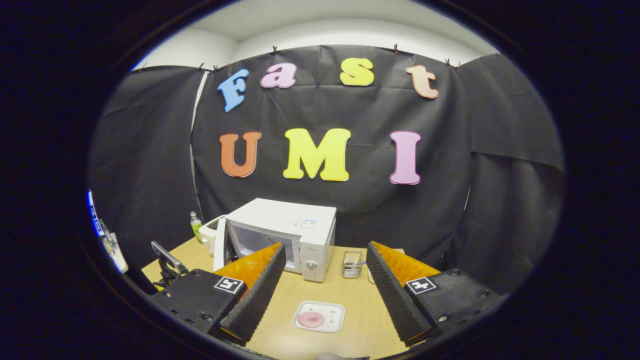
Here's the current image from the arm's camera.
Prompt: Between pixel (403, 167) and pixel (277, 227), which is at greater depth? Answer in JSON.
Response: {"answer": "pixel (403, 167)"}

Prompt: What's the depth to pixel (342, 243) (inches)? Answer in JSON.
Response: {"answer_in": 35.6}

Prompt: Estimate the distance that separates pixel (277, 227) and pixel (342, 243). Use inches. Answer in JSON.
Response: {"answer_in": 20.8}

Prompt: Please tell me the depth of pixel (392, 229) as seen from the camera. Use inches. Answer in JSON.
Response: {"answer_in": 32.6}

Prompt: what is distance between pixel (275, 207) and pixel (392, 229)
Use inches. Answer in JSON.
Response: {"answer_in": 25.9}

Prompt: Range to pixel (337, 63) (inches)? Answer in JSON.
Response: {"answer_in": 26.7}

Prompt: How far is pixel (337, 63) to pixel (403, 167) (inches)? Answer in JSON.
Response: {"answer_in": 30.5}

